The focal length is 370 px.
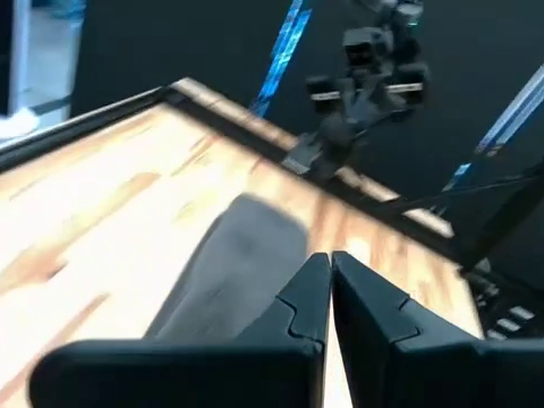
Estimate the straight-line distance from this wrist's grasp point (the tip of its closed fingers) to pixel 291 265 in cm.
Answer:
36.2

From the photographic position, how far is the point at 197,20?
146.4cm

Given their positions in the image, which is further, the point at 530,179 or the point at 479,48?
the point at 479,48

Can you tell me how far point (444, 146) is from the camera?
4.401ft

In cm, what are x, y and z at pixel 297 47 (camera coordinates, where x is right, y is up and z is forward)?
(9.9, 59.3, 138.5)

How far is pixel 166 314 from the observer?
0.376 metres

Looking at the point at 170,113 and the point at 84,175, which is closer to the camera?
the point at 84,175

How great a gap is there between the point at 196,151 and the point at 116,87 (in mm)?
1221

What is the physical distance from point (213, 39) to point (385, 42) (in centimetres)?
108.2

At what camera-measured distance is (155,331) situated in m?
0.366

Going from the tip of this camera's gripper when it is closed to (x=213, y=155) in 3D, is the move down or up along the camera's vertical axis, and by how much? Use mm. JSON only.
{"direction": "up", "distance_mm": 111}

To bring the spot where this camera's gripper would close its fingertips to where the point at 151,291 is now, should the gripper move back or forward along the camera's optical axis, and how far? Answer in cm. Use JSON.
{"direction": "forward", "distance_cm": 30.6}

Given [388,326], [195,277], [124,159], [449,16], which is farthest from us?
[449,16]

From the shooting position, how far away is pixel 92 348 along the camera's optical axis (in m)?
0.036

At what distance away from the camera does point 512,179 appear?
2.205 feet

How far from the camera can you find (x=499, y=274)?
78.5cm

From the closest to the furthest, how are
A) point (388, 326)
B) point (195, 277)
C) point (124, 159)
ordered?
point (388, 326), point (195, 277), point (124, 159)

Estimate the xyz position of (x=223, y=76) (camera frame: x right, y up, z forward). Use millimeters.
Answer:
(-195, 524, 1530)

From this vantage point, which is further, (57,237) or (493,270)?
(493,270)

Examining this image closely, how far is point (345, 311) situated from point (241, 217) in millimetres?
419

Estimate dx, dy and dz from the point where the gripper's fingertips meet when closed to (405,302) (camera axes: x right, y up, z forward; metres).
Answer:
(0.008, 0.000, -0.037)

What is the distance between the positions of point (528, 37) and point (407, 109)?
3.045 feet

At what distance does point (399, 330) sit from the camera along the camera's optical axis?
2.38 inches

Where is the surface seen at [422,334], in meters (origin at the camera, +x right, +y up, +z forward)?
(0.025, -0.022, 0.059)

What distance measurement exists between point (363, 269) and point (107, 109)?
2.173ft

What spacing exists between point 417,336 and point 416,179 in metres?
1.467

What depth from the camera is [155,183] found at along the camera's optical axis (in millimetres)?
568
